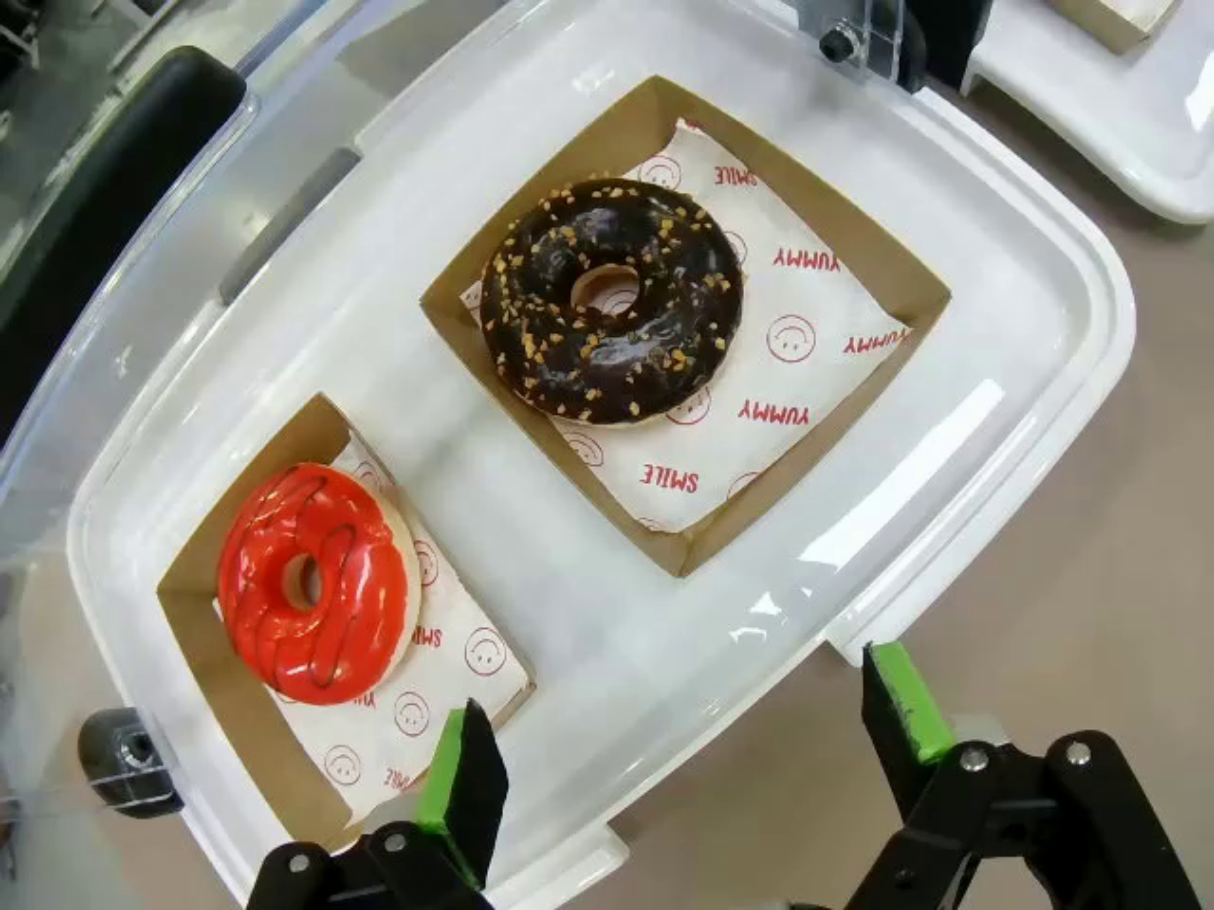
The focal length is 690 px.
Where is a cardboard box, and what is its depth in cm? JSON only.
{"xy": [634, 127], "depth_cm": 24.1}
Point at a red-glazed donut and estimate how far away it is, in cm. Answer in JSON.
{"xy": [327, 653], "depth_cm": 23.4}
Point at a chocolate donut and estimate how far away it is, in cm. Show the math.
Pixel: (588, 364)
Endpoints: (482, 301), (740, 301)
Span in pixels = 740 - 482 = 258 px
Actual span ≈ 8.9 cm
Distance from the camera = focal length × actual span / span in pixels = 690 × 8.9 / 258 = 23.8 cm
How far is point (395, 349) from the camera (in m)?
0.28
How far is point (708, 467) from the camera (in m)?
0.24
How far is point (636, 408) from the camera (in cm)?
22.3
